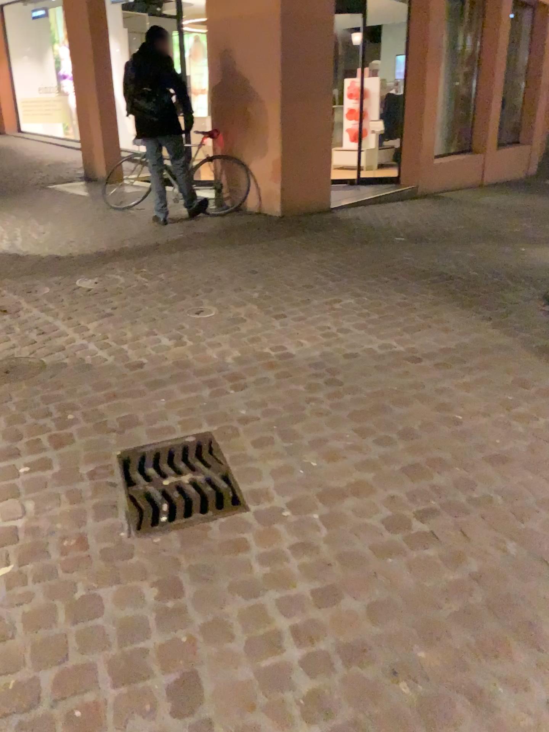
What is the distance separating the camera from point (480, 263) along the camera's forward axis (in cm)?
461

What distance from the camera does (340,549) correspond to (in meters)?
1.84

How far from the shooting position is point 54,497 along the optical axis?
208cm

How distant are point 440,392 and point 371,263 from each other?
2083mm

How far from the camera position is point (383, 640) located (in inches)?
60.4

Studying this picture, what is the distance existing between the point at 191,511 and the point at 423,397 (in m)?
1.21

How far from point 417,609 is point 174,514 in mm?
826

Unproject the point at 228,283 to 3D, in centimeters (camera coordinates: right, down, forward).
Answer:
(-31, -52, 422)

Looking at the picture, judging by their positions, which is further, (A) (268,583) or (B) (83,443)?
(B) (83,443)

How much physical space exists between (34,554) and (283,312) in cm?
221

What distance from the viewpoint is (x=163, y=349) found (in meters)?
3.20

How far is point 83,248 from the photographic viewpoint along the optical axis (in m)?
4.97

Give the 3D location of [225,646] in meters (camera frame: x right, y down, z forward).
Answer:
(-0.12, 0.72, 1.53)

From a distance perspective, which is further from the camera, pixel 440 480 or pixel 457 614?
pixel 440 480

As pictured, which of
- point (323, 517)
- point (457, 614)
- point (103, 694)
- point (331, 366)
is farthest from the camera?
point (331, 366)

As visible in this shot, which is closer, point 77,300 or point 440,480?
point 440,480

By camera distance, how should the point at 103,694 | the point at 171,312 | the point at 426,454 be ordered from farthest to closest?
the point at 171,312
the point at 426,454
the point at 103,694

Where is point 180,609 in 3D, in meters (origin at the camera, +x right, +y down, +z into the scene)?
(-0.25, 0.68, 1.64)

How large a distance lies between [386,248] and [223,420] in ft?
9.56

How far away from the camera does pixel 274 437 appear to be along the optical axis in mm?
2430

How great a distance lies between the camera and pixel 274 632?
1564 mm

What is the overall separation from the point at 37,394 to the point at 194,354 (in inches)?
31.2

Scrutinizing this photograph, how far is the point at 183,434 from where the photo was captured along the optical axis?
2.46 meters
